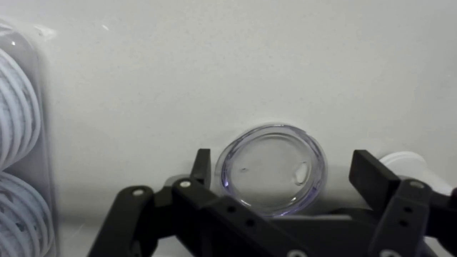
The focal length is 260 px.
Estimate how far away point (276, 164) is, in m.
0.201
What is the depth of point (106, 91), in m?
0.180
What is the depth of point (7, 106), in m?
0.153
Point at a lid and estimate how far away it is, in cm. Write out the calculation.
Location: (272, 164)
Opposite edges: (232, 142), (317, 193)
Apparent size = sqrt((317 - 232)**2 + (193 - 142)**2) = 99 px
True size ~ 8.1 cm
Distance from the camera = focal length * true size / apparent size = 260 * 8.1 / 99 = 21.3 cm
